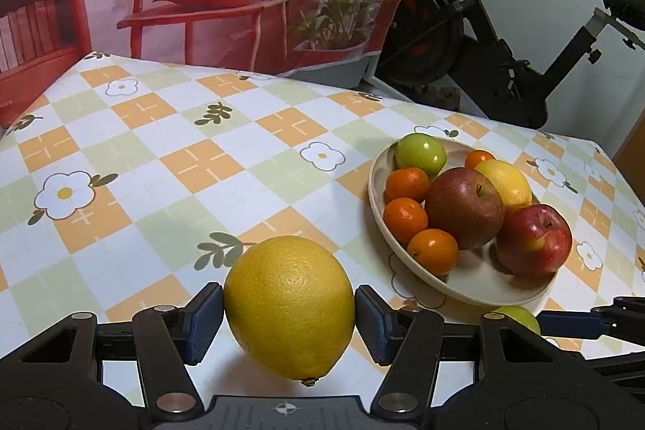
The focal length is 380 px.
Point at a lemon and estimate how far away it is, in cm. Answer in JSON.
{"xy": [289, 308], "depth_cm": 13.0}
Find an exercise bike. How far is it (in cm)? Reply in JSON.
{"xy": [427, 44], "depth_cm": 125.0}
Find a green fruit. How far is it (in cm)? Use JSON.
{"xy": [421, 151], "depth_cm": 32.1}
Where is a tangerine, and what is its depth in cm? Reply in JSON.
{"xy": [405, 217], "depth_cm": 27.9}
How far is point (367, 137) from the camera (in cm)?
39.9
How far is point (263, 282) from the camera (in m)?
0.135
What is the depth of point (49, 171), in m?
0.296
